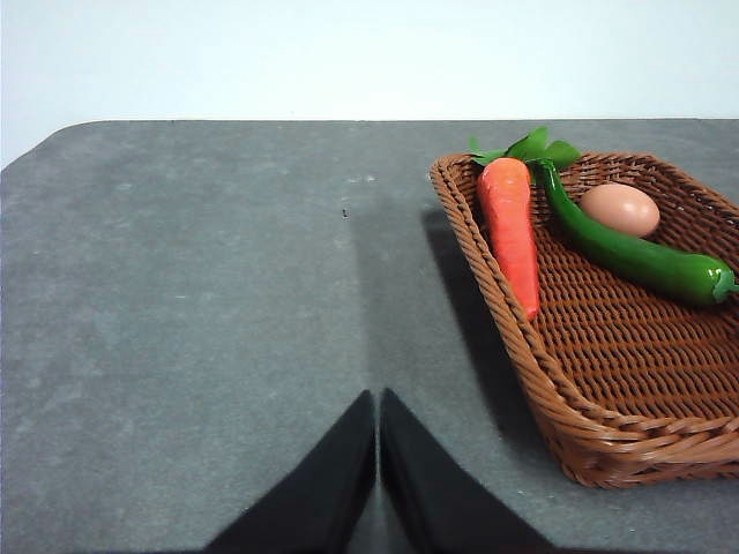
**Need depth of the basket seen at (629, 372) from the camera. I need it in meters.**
0.293 m

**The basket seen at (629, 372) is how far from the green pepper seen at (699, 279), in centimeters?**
8.0 cm

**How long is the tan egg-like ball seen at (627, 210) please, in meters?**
0.058 m

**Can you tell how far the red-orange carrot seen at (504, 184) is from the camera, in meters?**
0.374 m

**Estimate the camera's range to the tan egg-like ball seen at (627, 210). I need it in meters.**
0.392 m

